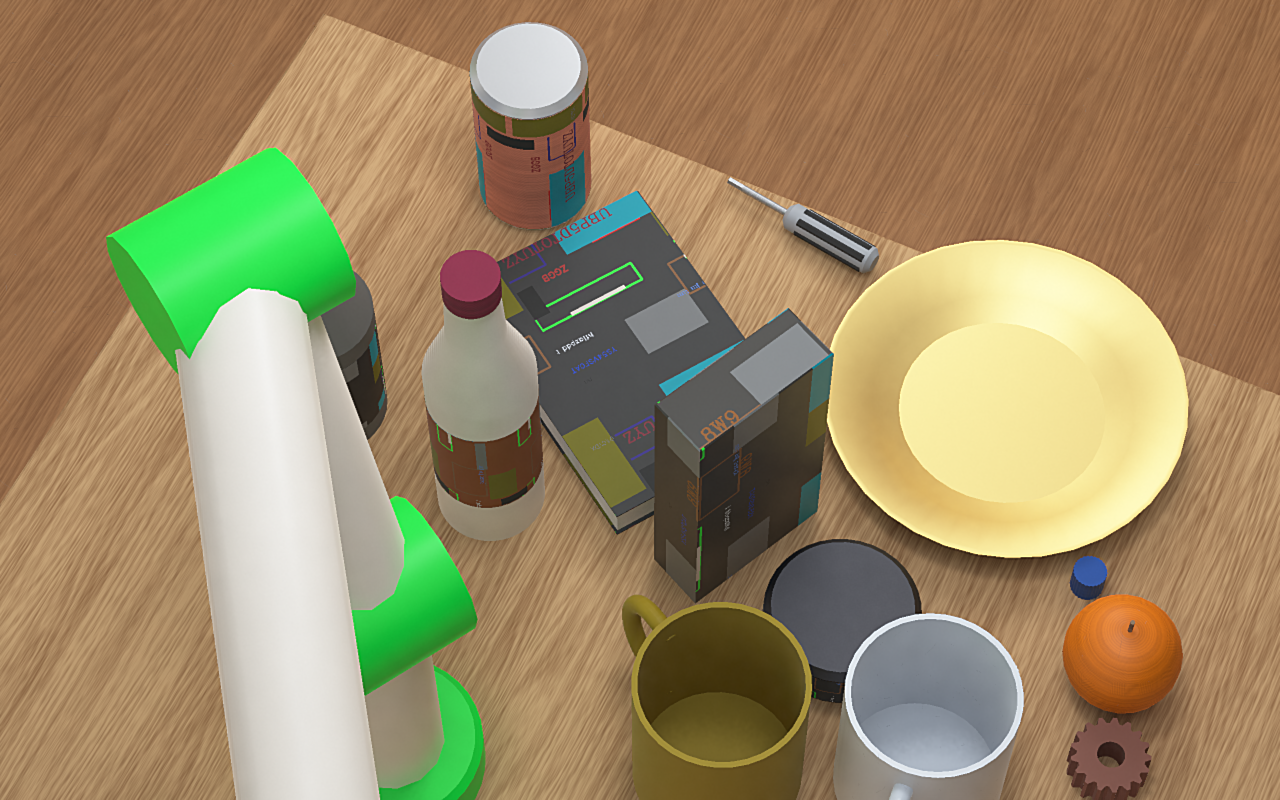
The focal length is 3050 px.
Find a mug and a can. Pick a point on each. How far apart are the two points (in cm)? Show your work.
Mug: at (716, 703), depth ≈ 163.4 cm
Can: at (838, 604), depth ≈ 162.8 cm
Gap in the image plane ≈ 8.4 cm
Depth gap = 163.4 - 162.8 = 0.6 cm
Total distance = √(gap in the image plane² + depth gap²) = √(8.4² + 0.6²) = 8.4 cm
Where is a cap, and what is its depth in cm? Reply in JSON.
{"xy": [1088, 578], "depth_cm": 165.5}
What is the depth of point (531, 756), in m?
1.623
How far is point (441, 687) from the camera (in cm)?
160.5
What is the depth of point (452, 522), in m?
1.685
